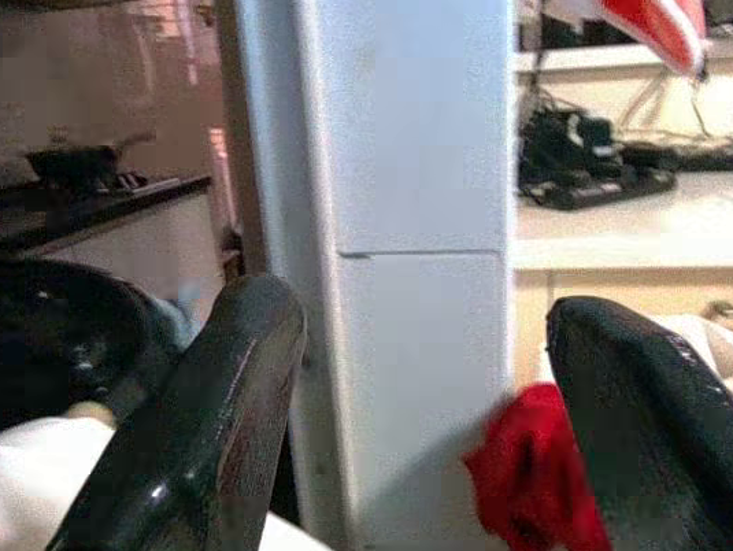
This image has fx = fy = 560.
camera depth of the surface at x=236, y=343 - 7.5 centimetres
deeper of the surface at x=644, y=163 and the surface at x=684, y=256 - The surface at x=644, y=163
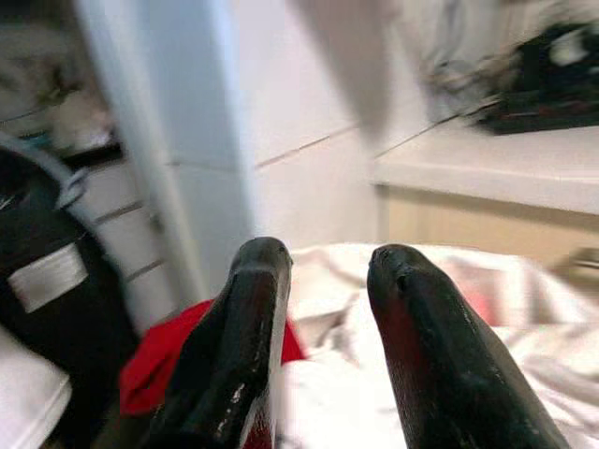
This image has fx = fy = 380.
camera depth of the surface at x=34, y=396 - 31.7 centimetres
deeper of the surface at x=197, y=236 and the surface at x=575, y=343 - The surface at x=197, y=236
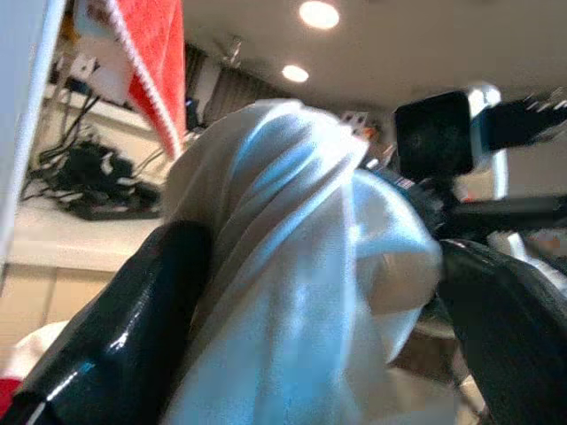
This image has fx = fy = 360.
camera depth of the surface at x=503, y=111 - 16.0 centimetres
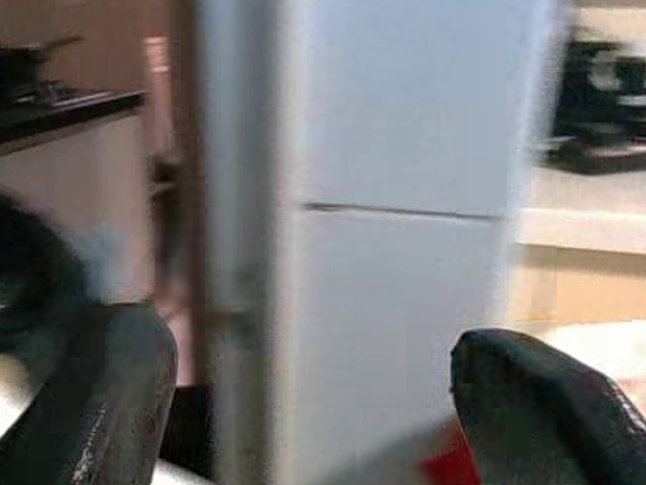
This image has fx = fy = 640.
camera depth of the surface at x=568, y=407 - 7.4 centimetres
